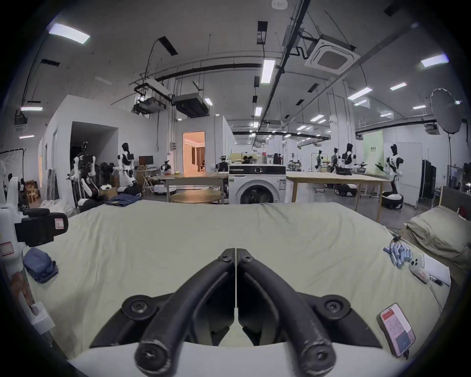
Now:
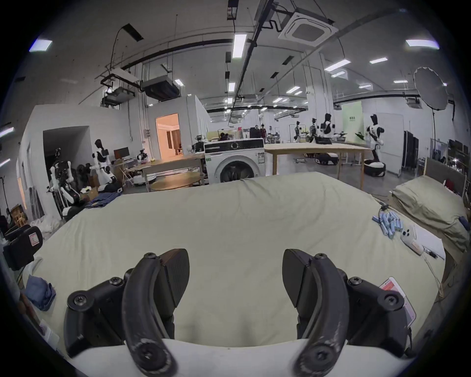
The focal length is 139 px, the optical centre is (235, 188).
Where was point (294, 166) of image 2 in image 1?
[313, 196]
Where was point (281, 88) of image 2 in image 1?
[306, 115]
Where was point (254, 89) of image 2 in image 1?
[279, 115]
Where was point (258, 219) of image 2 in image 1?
[275, 241]
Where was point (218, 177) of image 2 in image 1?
[238, 199]
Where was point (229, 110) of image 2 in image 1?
[254, 134]
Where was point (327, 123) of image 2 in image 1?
[349, 153]
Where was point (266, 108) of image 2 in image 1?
[289, 135]
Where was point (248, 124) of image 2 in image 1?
[271, 150]
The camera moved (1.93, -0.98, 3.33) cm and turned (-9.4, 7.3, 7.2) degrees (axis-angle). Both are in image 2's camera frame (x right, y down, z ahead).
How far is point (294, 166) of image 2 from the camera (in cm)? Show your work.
Match in image 1: (313, 196)
Lens distortion: too large to triangulate
Depth by eye ~ 368.4 cm
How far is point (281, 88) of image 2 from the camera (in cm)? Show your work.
Match in image 1: (306, 115)
Lens distortion: too large to triangulate
Depth by eye ~ 688.1 cm
